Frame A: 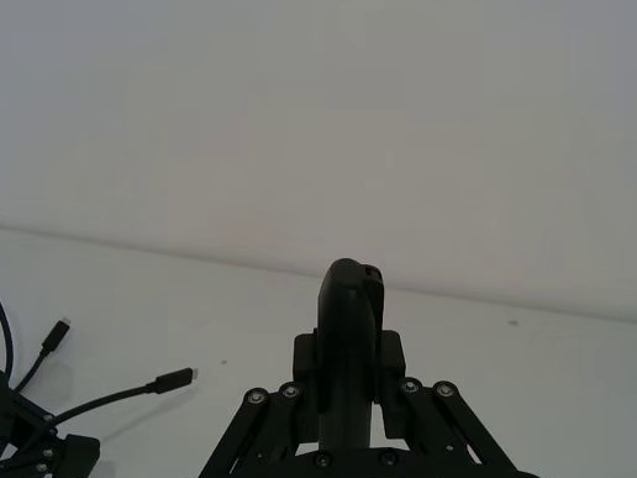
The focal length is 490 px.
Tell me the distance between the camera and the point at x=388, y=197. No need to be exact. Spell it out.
Five hundred thirty-nine millimetres.

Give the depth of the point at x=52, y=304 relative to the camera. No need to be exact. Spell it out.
Five hundred five millimetres.

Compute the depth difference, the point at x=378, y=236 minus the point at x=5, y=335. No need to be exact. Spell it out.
One hundred ten millimetres.

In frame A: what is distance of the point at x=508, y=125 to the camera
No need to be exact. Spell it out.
Four hundred seventy-four millimetres.

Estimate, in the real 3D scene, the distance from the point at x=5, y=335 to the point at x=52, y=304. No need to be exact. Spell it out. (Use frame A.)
Fifty-eight millimetres.

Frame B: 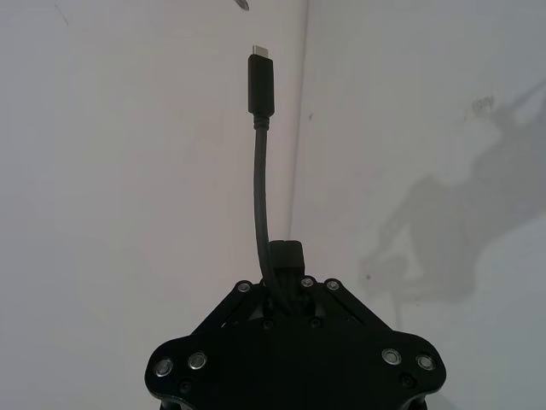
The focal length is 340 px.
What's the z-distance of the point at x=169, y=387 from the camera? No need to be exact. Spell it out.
Eighty-nine millimetres.

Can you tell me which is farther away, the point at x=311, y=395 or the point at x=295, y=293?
The point at x=295, y=293.

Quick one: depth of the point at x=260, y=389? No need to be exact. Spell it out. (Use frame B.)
Eighty-seven millimetres.

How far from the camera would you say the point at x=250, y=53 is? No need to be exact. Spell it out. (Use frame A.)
Five hundred two millimetres.

